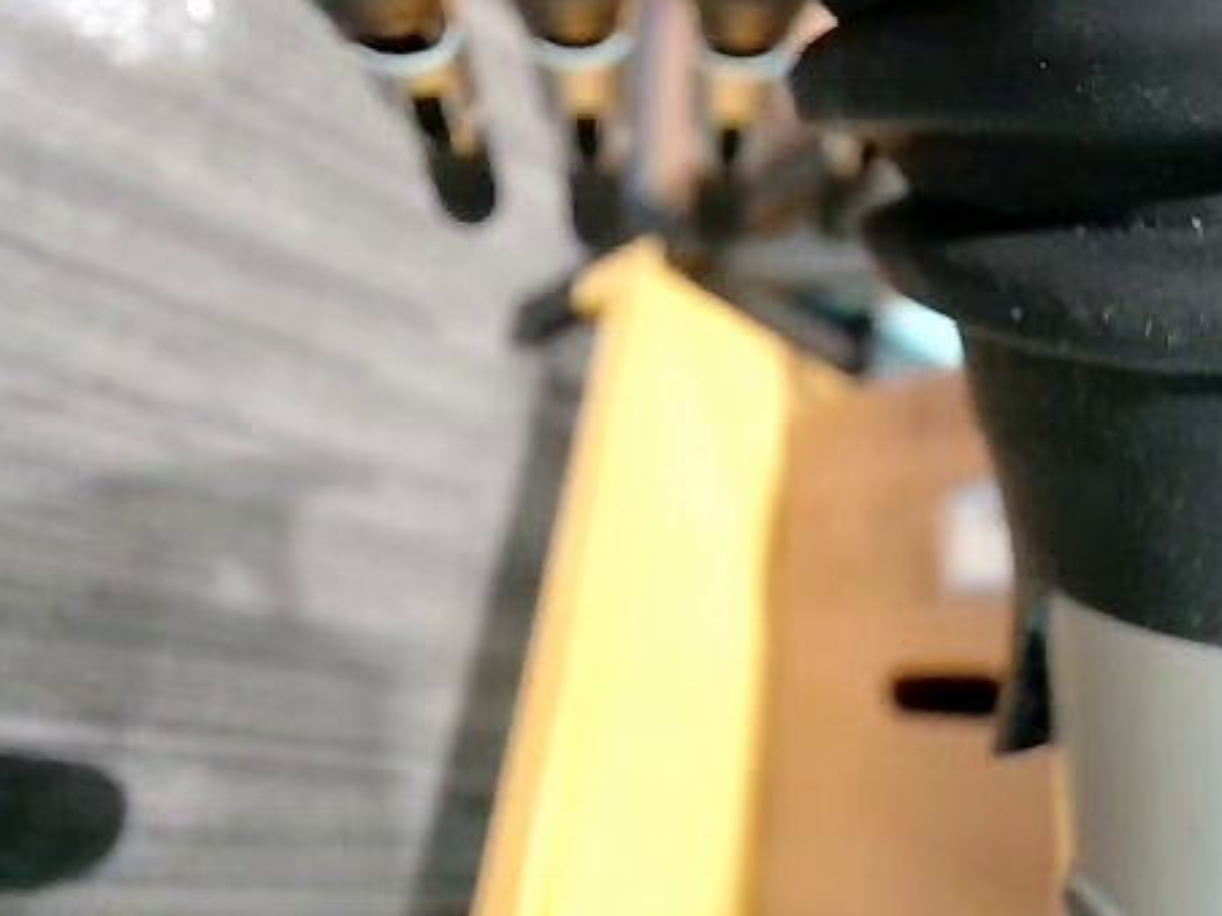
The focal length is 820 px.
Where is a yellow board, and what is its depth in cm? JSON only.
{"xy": [613, 895], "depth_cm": 44.1}
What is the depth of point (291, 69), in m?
0.633
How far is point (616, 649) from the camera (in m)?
0.481
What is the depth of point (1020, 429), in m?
0.065
